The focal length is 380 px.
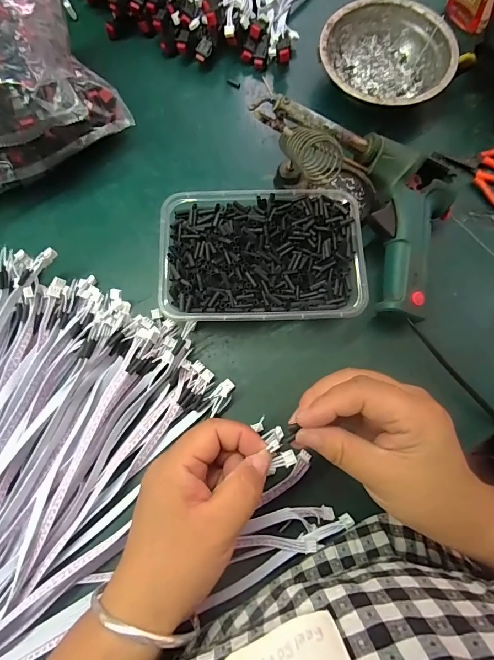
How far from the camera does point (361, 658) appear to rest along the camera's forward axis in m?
0.167

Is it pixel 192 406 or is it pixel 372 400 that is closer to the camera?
pixel 372 400

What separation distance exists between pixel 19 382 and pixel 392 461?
273mm

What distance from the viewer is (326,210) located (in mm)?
318

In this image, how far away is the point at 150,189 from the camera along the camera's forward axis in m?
0.362

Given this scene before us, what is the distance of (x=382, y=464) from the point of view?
0.208 m

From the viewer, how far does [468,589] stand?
19.4 cm

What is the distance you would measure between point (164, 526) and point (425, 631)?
0.129m

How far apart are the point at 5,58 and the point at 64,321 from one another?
0.192m

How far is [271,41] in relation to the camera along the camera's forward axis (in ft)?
1.273

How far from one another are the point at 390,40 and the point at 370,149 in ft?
0.600

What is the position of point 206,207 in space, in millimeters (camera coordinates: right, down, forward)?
(-35, -104, 322)

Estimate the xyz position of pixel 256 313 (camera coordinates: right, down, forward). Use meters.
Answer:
(0.008, -0.013, 0.295)

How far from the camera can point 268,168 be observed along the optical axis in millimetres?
368

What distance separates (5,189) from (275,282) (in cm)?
26.0

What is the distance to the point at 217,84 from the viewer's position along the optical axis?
0.391 m

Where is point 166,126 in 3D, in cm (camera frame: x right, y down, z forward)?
(-8.1, -20.4, 37.8)

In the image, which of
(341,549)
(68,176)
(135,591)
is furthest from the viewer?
(68,176)

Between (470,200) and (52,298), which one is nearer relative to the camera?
(52,298)

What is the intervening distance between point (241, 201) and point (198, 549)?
258 millimetres

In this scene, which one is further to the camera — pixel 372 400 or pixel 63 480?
pixel 63 480

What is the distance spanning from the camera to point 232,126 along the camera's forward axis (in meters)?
0.381

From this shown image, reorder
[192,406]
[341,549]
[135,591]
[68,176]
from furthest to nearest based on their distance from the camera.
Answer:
1. [68,176]
2. [192,406]
3. [341,549]
4. [135,591]
